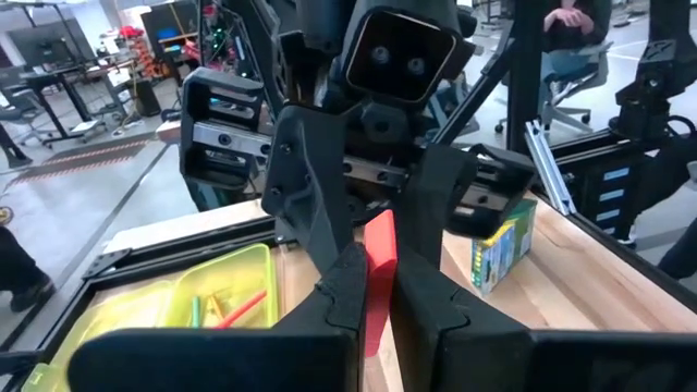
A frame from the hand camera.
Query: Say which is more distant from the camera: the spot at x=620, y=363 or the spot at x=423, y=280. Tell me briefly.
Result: The spot at x=423, y=280 is more distant.
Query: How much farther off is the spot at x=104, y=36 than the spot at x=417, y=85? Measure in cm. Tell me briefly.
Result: Approximately 459.0 centimeters.
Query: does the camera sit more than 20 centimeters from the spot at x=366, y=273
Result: No
